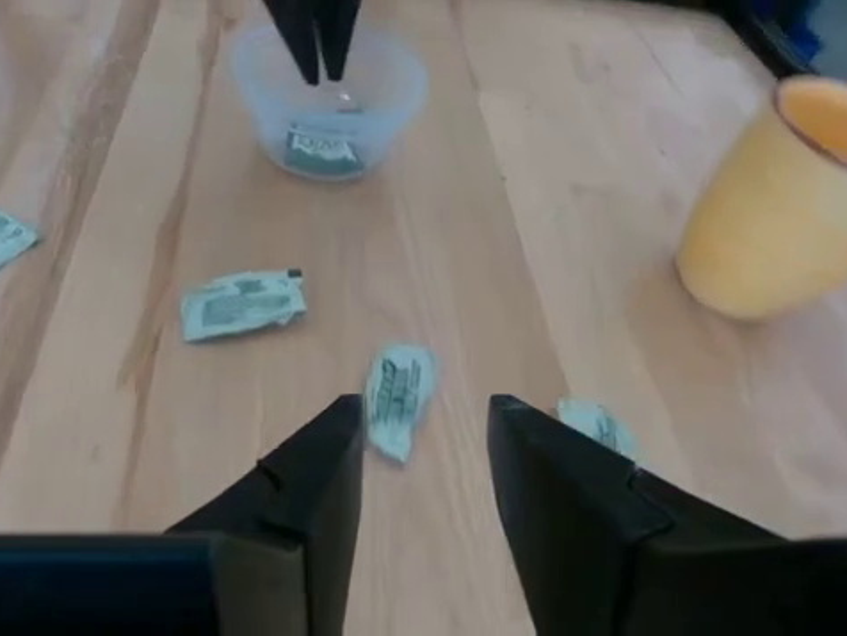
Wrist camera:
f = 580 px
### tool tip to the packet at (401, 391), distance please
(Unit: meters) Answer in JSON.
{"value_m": 0.143}

